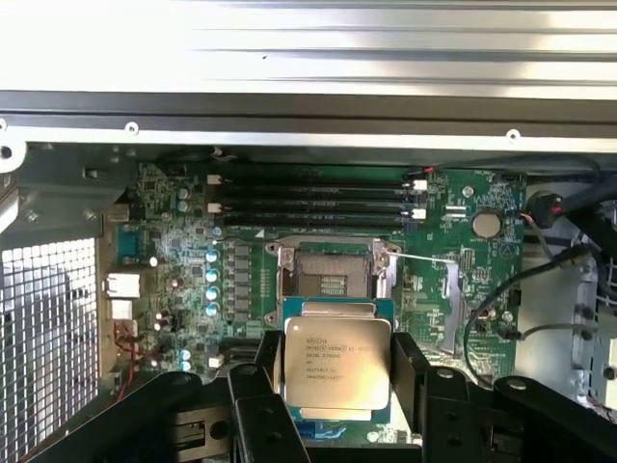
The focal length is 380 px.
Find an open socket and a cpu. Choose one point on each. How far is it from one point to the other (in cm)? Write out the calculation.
Open socket: at (334, 275), depth ≈ 29.0 cm
Cpu: at (337, 372), depth ≈ 13.9 cm
Difference across the image ≈ 2.2 cm
Depth difference = 29.0 - 13.9 = 15.1 cm
Straight-line distance = sqrt(difference across the image^2 + depth difference^2) = sqrt(2.2^2 + 15.1^2) = 15.3 cm
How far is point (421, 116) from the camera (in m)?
0.135
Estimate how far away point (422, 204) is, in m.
0.279
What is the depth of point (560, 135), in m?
0.135
